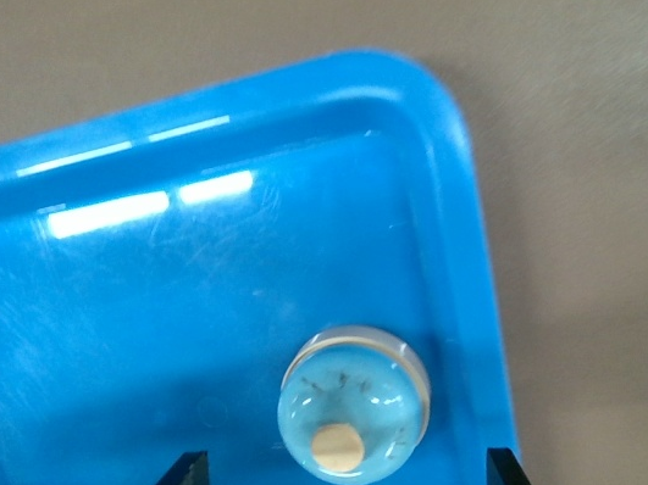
In the gripper's own coordinates, how far up or down is the translucent blue dome-shaped bell at column 355, row 388 from its approach axis?
[A] up by 22 mm
[B] down by 22 mm
[A] up by 22 mm

What's the distance to the translucent blue dome-shaped bell at column 355, row 388 from the camera position?
[A] 171 mm
[B] 270 mm
[A] 171 mm

Could you work out how far sideways the hand must move to line up with the translucent blue dome-shaped bell at column 355, row 388?
right by 3 mm

